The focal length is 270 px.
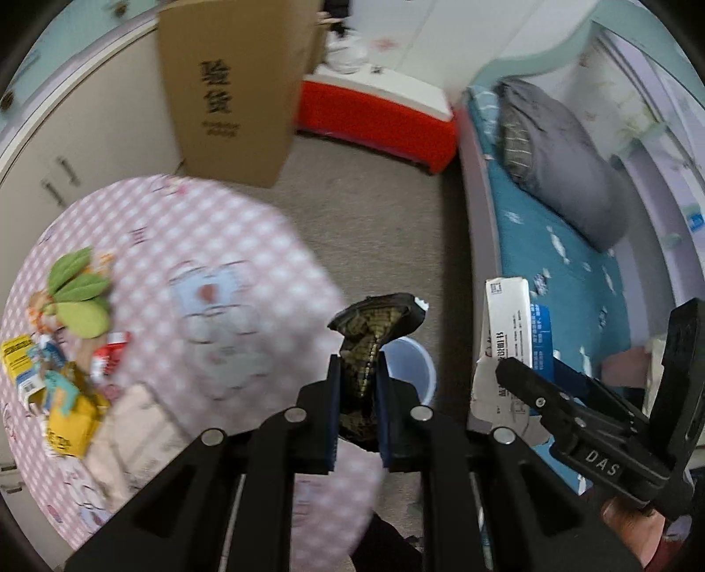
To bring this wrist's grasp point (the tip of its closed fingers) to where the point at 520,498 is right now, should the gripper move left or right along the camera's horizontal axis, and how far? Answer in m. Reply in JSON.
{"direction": "right", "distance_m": 0.038}

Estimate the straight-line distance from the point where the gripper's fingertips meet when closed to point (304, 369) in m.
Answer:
0.117

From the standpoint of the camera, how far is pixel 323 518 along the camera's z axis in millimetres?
191

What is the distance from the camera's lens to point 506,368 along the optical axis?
0.444 feet

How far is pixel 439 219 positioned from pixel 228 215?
47.10 inches

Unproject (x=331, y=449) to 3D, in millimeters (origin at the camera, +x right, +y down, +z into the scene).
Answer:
(-7, 43, 66)

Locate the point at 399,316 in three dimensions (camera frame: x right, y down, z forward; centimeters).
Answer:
(1.9, 0.9, 11.3)

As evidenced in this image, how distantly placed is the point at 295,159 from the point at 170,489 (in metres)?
1.343

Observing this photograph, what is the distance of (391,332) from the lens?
0.115 metres

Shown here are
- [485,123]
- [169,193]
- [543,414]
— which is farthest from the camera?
[485,123]

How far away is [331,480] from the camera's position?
206 mm

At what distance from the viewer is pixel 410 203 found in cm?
125.6

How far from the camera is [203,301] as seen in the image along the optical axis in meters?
0.228

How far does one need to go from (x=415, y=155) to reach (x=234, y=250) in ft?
4.085

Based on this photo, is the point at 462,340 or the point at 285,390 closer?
the point at 285,390

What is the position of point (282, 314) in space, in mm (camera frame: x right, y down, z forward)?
(-67, 18, 244)

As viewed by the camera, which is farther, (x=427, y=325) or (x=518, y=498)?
(x=427, y=325)

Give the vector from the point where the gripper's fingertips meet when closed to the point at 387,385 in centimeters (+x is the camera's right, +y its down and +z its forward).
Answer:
(1.2, -0.2, -3.8)

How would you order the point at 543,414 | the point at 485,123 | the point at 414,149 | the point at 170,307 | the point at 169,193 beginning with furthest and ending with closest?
the point at 414,149
the point at 485,123
the point at 169,193
the point at 170,307
the point at 543,414

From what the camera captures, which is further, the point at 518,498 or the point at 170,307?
the point at 170,307

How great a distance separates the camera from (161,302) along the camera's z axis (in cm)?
21.5

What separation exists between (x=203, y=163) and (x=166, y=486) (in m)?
1.232

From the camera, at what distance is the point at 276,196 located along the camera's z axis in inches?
42.47

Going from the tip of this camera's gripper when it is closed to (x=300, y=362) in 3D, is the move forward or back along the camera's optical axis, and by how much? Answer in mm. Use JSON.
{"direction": "forward", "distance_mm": 104}

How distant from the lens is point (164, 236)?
0.233 meters

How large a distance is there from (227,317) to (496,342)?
0.724 feet

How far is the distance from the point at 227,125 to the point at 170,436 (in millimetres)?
977
